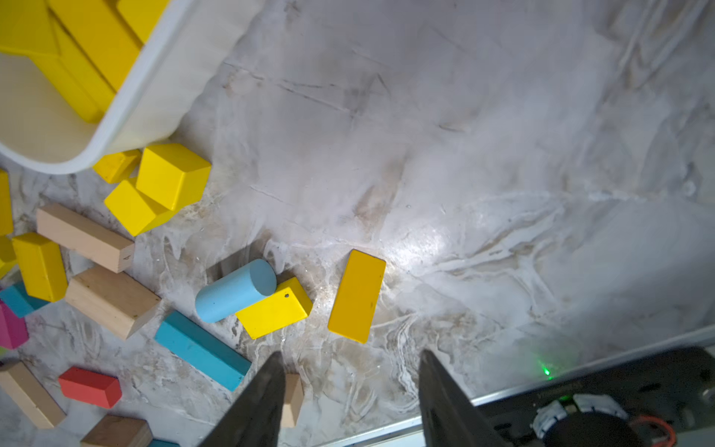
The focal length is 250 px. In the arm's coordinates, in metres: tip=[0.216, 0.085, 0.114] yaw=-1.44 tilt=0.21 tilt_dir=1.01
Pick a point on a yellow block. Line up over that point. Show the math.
Yellow block: pixel (358, 291)
Going straight down, the gripper lands at: (375, 245)
Offset right in the image ≈ -0.009 m
Offset up in the image ≈ -0.025 m
Image right, in the arm's axes = (cos(yaw), sin(yaw)) = (cos(-1.44), sin(-1.44)) = (0.130, -0.991)
Image up, in the arm's axes = (-sin(yaw), cos(yaw)) = (0.991, 0.130)
Move = offset right × image right + offset up × image up = -0.009 × (0.130, -0.991) + (-0.025) × (0.991, 0.130) = (-0.026, 0.006) m
Target = tip + move = (0.216, 0.085) + (-0.026, 0.006) = (0.190, 0.091) m
Length of the move = √((-0.026)² + 0.006²) = 0.027 m
Lined up to begin with (within 0.02 m)? 0.027 ≥ 0.02, so no
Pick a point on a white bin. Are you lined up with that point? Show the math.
White bin: pixel (182, 38)
Going straight down, the gripper lands at: (375, 245)
Offset right in the image ≈ -0.089 m
Offset up in the image ≈ 0.117 m
Image right, in the arm's axes = (cos(yaw), sin(yaw)) = (cos(-1.44), sin(-1.44)) = (0.130, -0.991)
Image up, in the arm's axes = (-sin(yaw), cos(yaw)) = (0.991, 0.130)
Move = offset right × image right + offset up × image up = -0.089 × (0.130, -0.991) + 0.117 × (0.991, 0.130) = (0.104, 0.103) m
Target = tip + move = (0.216, 0.085) + (0.104, 0.103) = (0.320, 0.188) m
Length of the move = √(0.104² + 0.103²) = 0.146 m
Lined up (within 0.02 m)? 0.146 ≥ 0.02, so no
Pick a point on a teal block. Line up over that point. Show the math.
Teal block: pixel (180, 336)
Going straight down, the gripper lands at: (375, 245)
Offset right in the image ≈ -0.177 m
Offset up in the image ≈ -0.091 m
Image right, in the arm's axes = (cos(yaw), sin(yaw)) = (cos(-1.44), sin(-1.44)) = (0.130, -0.991)
Image up, in the arm's axes = (-sin(yaw), cos(yaw)) = (0.991, 0.130)
Move = offset right × image right + offset up × image up = -0.177 × (0.130, -0.991) + (-0.091) × (0.991, 0.130) = (-0.113, 0.164) m
Target = tip + move = (0.216, 0.085) + (-0.113, 0.164) = (0.103, 0.249) m
Length of the move = √((-0.113)² + 0.164²) = 0.199 m
Lined up to begin with (within 0.02 m)? 0.199 ≥ 0.02, so no
